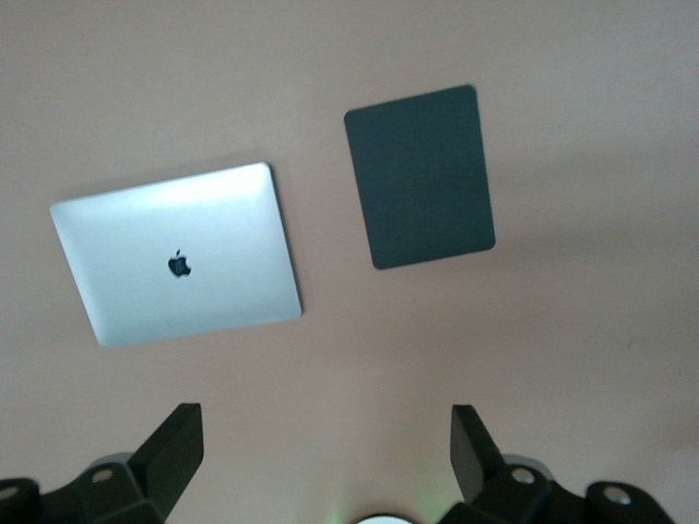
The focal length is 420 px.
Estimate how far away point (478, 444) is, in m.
0.12
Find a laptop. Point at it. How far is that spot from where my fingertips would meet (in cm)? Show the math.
Where the fingertips would meet: pixel (326, 426), depth ≈ 16.4 cm
Laptop: pixel (180, 257), depth ≈ 56.8 cm
Forward = object depth − fingertip depth = 56.8 − 16.4 = 40.4 cm
Right of the fingertips ≈ -22.1 cm
Down from the fingertips ≈ -7.5 cm
Total distance = √(forward² + right² + down²) = √(40.4² + (-22.1)² + (-7.5)²) = 46.7 cm
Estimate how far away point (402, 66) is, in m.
0.50
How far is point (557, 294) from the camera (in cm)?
57.4
